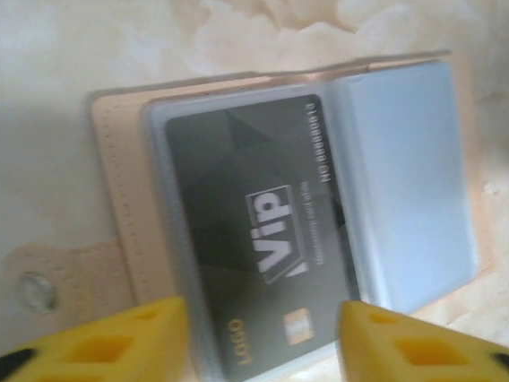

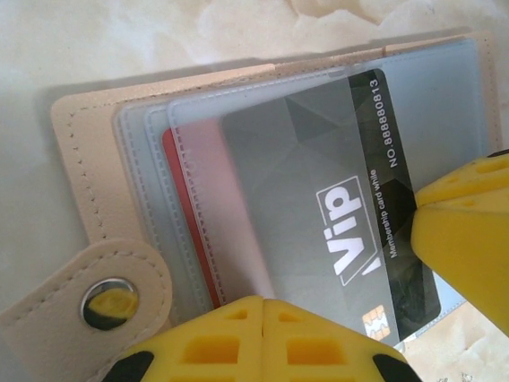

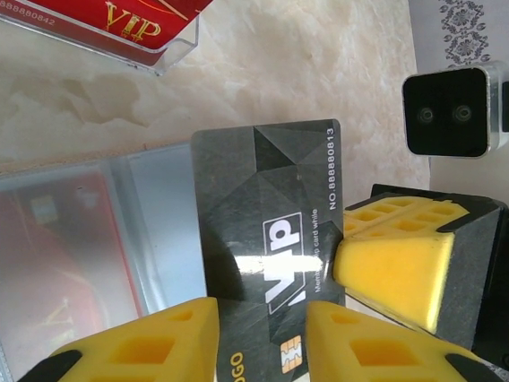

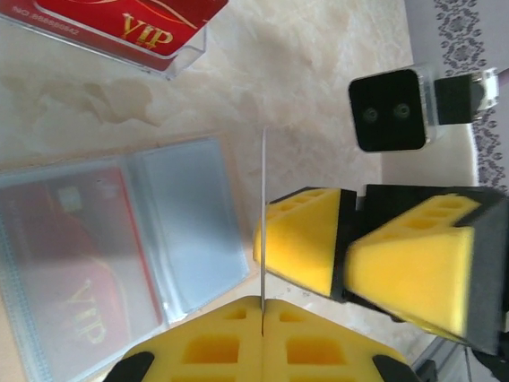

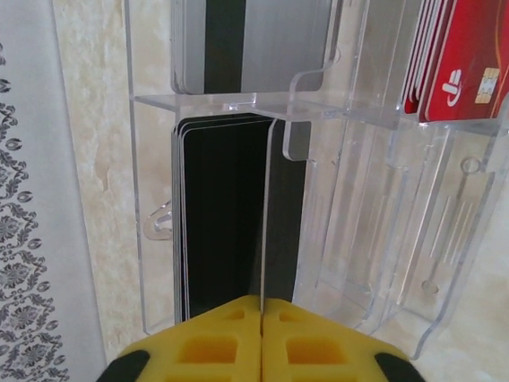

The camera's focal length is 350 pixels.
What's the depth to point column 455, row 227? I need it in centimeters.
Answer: 15.2cm
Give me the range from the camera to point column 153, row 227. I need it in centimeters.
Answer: 31.2cm
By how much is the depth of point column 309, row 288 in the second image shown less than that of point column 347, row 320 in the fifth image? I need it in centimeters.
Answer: 10.4cm
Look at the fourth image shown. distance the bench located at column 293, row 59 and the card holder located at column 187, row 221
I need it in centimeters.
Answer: 20.6cm
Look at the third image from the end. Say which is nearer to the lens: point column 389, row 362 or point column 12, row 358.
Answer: point column 389, row 362
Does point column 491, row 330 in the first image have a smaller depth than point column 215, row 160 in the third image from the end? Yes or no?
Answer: no
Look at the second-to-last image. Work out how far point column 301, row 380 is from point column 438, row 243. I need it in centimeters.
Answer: 7.1cm
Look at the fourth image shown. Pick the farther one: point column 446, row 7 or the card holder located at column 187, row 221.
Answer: point column 446, row 7
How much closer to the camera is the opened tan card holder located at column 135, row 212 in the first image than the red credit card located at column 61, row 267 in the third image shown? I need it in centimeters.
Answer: 4.0cm
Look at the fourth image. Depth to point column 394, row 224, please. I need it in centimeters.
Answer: 12.4cm
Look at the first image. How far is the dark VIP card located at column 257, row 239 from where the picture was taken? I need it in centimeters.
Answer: 11.6cm
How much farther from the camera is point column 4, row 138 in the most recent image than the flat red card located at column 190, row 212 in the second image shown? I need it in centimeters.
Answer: 27.3cm
